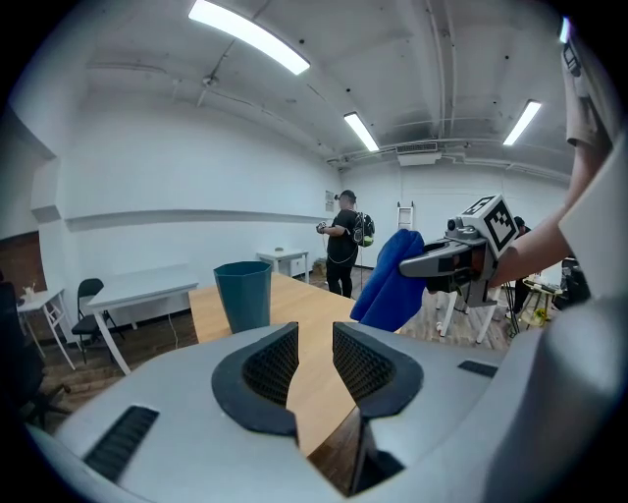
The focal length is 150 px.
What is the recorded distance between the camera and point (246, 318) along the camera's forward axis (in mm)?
523

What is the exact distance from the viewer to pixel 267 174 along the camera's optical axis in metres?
2.559

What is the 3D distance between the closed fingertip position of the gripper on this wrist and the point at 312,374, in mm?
468

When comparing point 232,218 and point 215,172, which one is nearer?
point 215,172

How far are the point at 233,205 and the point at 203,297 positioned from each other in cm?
174.0

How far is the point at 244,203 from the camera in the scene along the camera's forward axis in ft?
7.595

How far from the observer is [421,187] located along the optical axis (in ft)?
10.435

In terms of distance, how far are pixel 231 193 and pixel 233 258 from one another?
109.1 cm

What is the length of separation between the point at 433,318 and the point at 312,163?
4060mm

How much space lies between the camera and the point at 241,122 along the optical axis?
6.430 feet

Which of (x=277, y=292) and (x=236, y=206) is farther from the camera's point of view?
(x=236, y=206)

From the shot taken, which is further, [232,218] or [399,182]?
[399,182]

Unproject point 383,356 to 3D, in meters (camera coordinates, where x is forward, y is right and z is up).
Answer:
(0.065, 0.035, -0.055)

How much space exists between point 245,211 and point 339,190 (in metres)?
3.126

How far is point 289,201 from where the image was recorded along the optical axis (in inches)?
120.69

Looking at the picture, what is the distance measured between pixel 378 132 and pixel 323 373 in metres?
4.196

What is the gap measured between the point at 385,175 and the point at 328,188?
1.664 m

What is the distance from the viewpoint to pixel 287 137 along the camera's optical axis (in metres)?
2.739

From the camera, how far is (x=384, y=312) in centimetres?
19.3

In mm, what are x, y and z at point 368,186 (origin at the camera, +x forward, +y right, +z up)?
(4032, 1550, 1909)

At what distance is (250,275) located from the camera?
49.2 centimetres

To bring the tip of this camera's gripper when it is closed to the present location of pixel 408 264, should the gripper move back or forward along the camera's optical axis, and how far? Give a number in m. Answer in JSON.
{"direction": "forward", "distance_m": 0.075}

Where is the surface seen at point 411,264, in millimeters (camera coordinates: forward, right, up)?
(183, 132, -19)

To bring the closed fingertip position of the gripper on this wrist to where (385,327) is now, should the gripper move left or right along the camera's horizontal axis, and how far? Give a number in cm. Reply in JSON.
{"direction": "right", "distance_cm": 9.3}

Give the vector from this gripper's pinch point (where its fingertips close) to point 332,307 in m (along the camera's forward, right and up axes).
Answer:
(0.743, 0.091, -0.281)

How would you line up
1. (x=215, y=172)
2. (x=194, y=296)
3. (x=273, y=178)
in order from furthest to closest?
(x=273, y=178), (x=215, y=172), (x=194, y=296)

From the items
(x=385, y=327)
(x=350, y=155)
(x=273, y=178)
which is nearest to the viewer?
(x=385, y=327)
